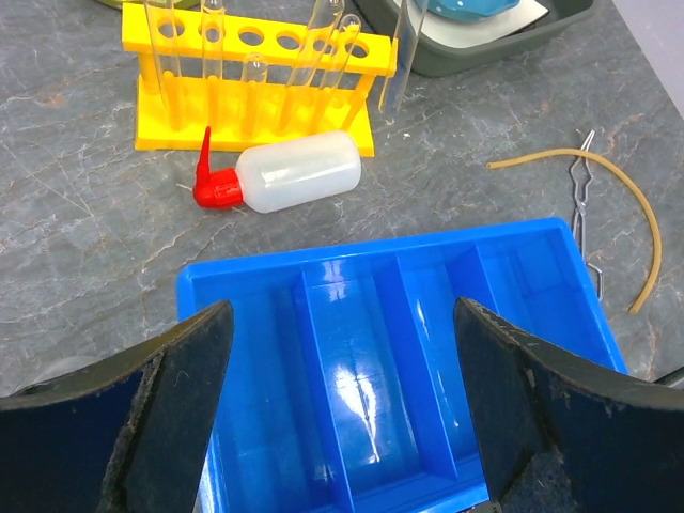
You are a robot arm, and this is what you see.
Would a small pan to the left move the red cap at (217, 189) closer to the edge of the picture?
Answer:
no
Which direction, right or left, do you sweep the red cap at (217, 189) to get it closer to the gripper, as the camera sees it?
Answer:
right
